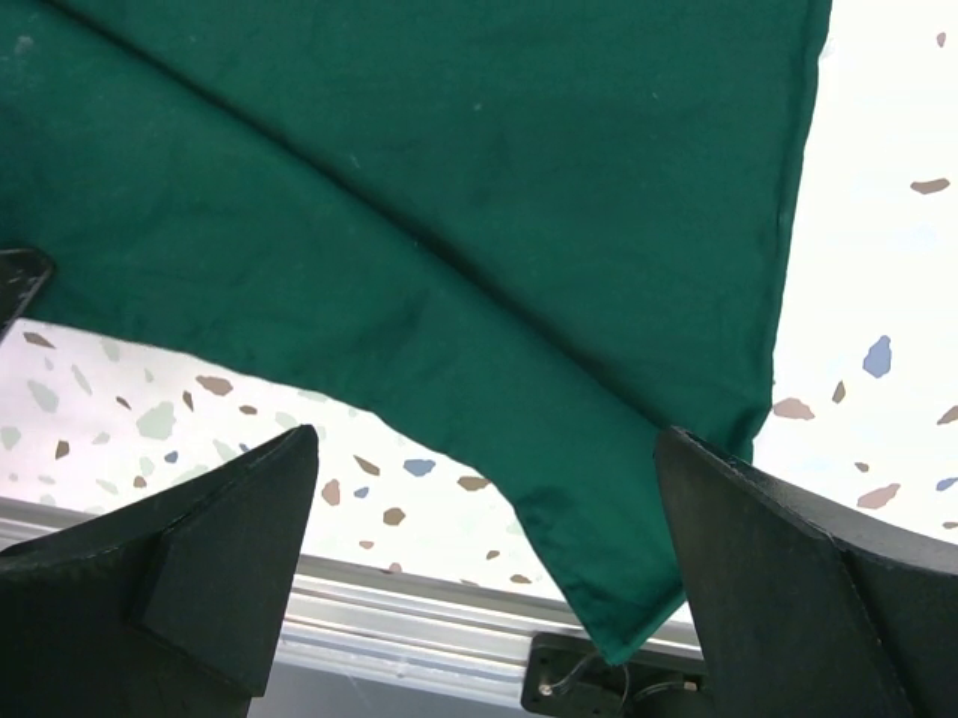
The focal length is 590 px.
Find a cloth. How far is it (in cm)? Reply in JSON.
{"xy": [494, 223], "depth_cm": 26.5}
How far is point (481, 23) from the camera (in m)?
0.231
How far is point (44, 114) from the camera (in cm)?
26.3
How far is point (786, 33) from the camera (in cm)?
21.8
